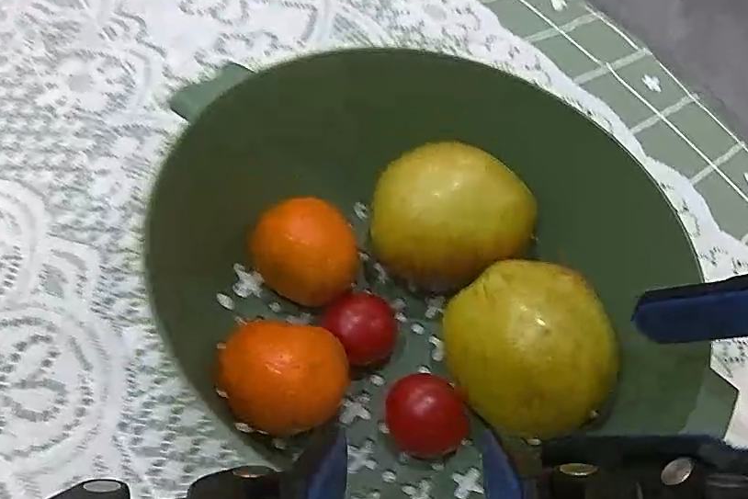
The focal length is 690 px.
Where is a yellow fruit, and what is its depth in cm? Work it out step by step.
Pixel: (529, 339)
Edges: (475, 281), (591, 415)
Span in the image = sqrt((591 - 475)**2 + (415 - 281)**2) = 177 px
True span ~ 6.6 cm
Depth = focal length * true span / span in the image = 690 * 6.6 / 177 = 25.7 cm
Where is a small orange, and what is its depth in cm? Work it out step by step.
Pixel: (305, 252)
Edges: (274, 206), (337, 295)
Span in the image = sqrt((337 - 274)**2 + (295 - 206)**2) = 109 px
True span ~ 4.3 cm
Depth = focal length * true span / span in the image = 690 * 4.3 / 109 = 27.2 cm
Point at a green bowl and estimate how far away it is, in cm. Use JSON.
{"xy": [315, 123], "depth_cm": 27.1}
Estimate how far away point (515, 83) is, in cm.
28.1
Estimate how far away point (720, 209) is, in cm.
40.0
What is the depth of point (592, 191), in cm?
28.5
